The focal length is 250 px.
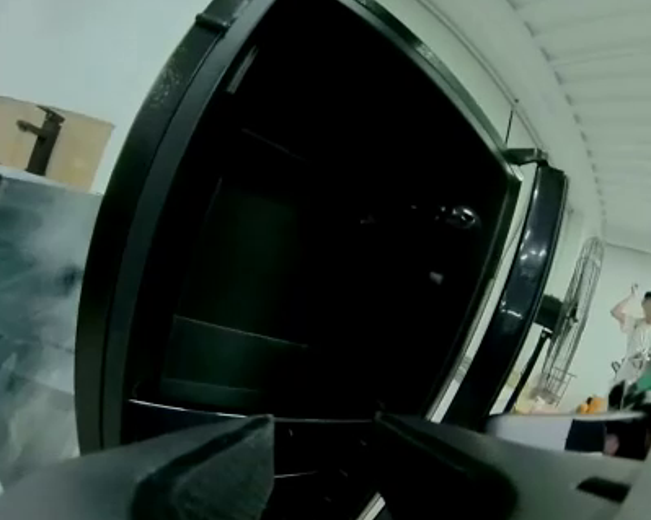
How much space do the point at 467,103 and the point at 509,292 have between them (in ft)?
0.69

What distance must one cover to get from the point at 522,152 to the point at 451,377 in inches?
11.91

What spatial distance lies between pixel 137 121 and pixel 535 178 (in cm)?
39.2

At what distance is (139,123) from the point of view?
0.356 ft

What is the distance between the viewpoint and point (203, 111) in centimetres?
12.4

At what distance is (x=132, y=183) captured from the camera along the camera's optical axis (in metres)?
0.11

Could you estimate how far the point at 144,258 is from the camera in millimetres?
120

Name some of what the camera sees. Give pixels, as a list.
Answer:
- thin flat shelf (190, 406)

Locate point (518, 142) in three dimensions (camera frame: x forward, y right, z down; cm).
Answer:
(161.5, 150.7, -97.7)

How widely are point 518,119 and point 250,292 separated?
2.36 metres

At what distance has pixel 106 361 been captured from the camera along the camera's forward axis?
11.2 cm

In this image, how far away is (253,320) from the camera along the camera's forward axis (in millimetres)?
448

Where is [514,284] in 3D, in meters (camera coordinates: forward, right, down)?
(0.244, 0.219, 0.022)

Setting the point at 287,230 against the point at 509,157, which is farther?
the point at 287,230

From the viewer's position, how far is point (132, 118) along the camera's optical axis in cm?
55.3

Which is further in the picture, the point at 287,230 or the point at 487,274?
the point at 287,230

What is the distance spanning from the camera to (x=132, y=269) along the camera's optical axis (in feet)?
0.38

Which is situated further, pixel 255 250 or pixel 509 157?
pixel 255 250
